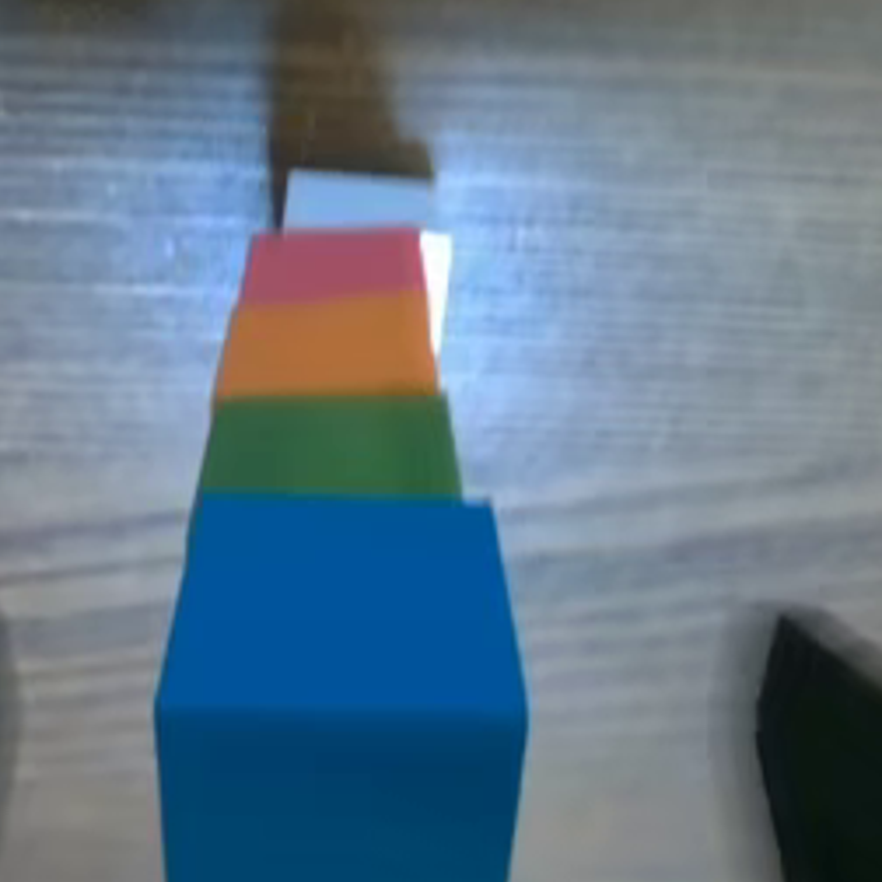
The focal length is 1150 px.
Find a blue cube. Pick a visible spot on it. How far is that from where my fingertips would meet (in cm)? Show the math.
Where the fingertips would meet: pixel (369, 662), depth ≈ 9.9 cm
Blue cube: pixel (344, 684), depth ≈ 8.5 cm
Forward = object depth - fingertip depth = 8.5 - 9.9 = -1.4 cm
Right of the fingertips ≈ -0.2 cm
Down from the fingertips ≈ -0.3 cm
Straight-line distance = √(forward² + right² + down²) = √((-1.4)² + (-0.2)² + (-0.3)²) = 1.4 cm
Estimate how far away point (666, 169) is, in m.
0.20
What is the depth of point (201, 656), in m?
0.09
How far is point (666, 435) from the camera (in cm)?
22.0
